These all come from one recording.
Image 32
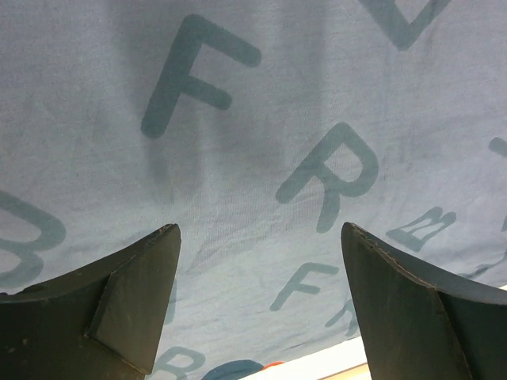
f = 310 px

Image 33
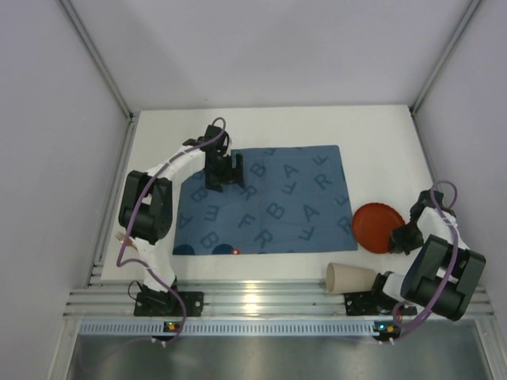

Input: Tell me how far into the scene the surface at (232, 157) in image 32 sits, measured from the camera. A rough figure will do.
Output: 16 cm
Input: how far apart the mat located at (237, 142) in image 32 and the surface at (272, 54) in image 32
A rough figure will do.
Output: 4 cm
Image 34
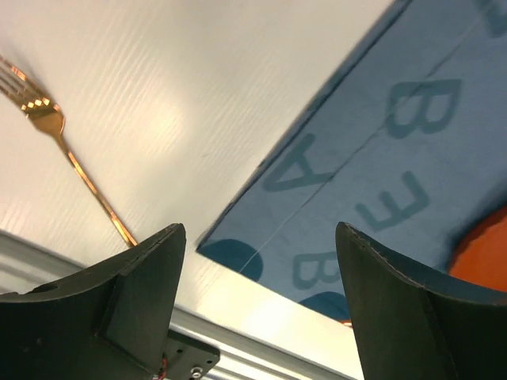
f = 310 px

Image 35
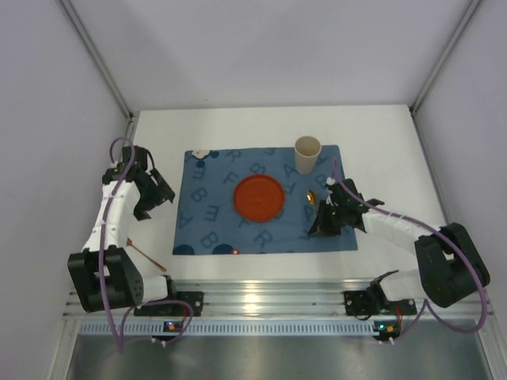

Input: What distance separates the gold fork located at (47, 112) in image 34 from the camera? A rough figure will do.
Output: 22 cm
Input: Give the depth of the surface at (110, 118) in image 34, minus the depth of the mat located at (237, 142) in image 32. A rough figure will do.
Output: 7 cm
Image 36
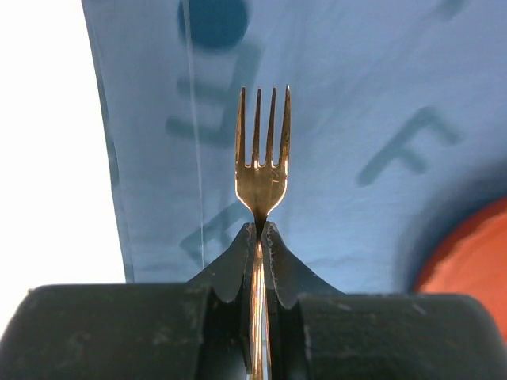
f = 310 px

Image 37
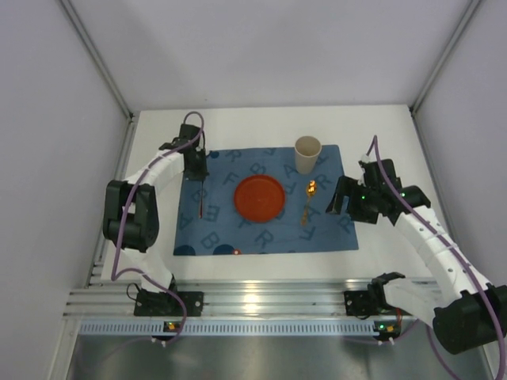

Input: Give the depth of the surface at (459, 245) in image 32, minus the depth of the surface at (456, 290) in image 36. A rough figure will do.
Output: 6 cm
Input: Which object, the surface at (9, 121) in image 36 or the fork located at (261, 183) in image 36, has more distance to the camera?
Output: the surface at (9, 121) in image 36
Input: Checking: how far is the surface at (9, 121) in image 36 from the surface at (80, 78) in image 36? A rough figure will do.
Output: 5 cm
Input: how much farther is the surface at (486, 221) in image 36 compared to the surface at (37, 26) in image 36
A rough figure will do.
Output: 3 cm
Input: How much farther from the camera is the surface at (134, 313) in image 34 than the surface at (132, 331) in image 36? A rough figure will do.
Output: 6 cm
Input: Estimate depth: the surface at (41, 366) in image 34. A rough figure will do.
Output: 6 cm
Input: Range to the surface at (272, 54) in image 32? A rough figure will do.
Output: 14 cm
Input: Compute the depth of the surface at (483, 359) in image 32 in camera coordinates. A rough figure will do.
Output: 6 cm
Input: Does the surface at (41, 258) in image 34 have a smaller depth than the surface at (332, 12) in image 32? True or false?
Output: false
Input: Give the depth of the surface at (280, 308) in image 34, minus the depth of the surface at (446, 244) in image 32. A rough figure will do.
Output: 7 cm
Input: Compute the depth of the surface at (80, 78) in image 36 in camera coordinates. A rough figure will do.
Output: 16 cm
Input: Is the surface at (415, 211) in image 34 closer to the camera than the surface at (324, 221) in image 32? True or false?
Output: false
